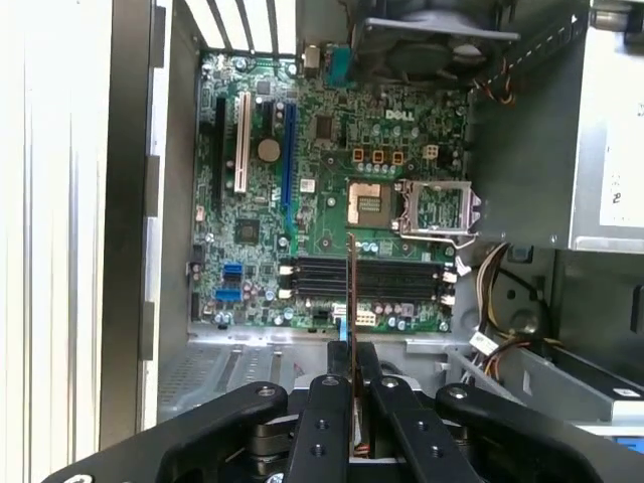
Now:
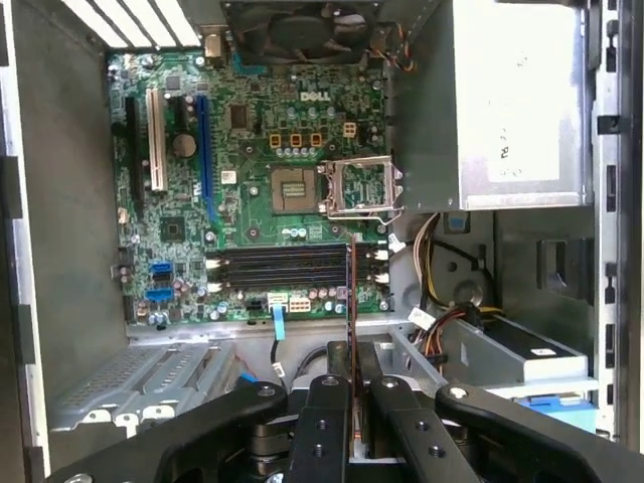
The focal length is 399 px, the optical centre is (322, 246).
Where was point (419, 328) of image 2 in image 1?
[476, 352]
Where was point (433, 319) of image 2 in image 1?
[495, 345]
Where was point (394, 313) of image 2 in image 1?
[451, 334]
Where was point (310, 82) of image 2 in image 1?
[396, 100]
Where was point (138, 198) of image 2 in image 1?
[218, 198]
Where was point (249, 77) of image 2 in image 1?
[337, 90]
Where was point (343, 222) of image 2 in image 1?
[414, 241]
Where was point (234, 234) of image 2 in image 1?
[307, 243]
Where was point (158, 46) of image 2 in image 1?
[253, 51]
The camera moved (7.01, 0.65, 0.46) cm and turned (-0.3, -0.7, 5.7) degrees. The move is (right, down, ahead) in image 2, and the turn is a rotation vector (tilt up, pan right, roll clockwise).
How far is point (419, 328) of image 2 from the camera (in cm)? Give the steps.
In image 1: (476, 352)
Lens distortion: small
With the camera's turn undone = (476, 352) rotated by (0.3, 0.7, -5.7) degrees = (491, 334)
Parallax in x = 491 - 419 = 72 px
Pixels from centre = 491 - 322 = 169 px
Depth = (focal length * move right - pixels from centre * move ahead) / parallax = (399 * 7.01 - 169 * 0.46) / 72 = (2796.99 - 77.74) / 72 = 2719.25 / 72 = 37.8 cm
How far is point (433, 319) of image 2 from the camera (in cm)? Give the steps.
In image 1: (495, 345)
Lens distortion: small
With the camera's turn undone = (495, 345) rotated by (0.3, 0.7, -5.7) degrees = (510, 325)
Parallax in x = 510 - 433 = 77 px
Pixels from centre = 510 - 322 = 188 px
Depth = (focal length * move right - pixels from centre * move ahead) / parallax = (399 * 7.01 - 188 * 0.46) / 77 = (2796.99 - 86.48) / 77 = 2710.51 / 77 = 35.2 cm
